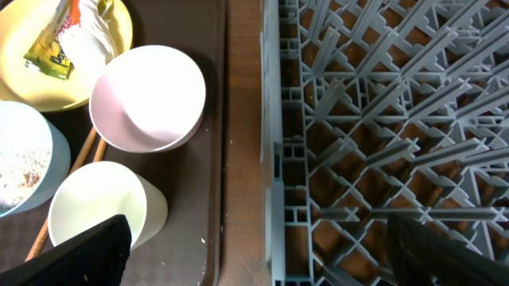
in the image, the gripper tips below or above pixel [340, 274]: Above
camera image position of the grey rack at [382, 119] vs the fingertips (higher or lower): Higher
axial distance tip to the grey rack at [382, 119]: 19.9 cm
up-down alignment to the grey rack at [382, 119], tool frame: Down: 2.5 cm
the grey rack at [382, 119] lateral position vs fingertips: Right: 14.3 cm
